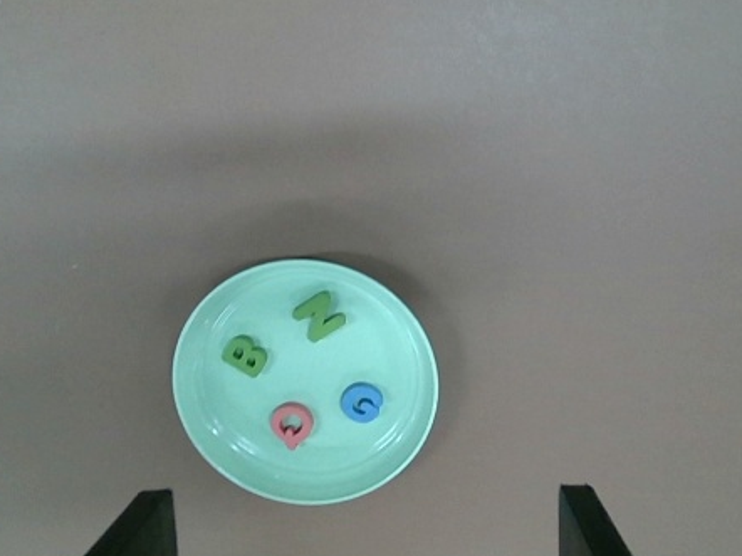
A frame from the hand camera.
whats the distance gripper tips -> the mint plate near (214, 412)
~37.1 cm

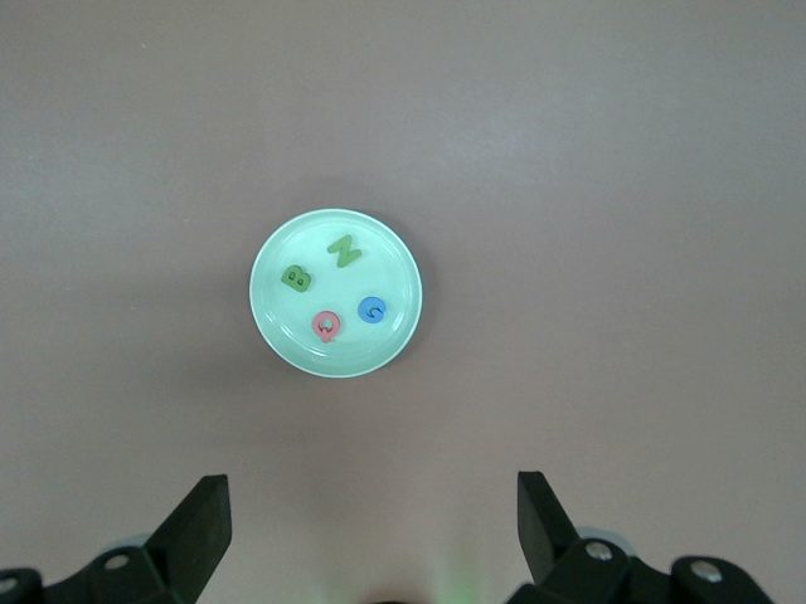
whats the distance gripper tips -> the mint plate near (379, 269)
~42.2 cm

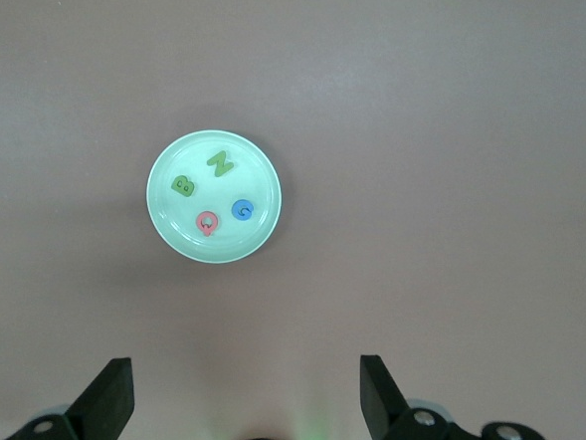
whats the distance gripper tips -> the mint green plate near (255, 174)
~43.4 cm

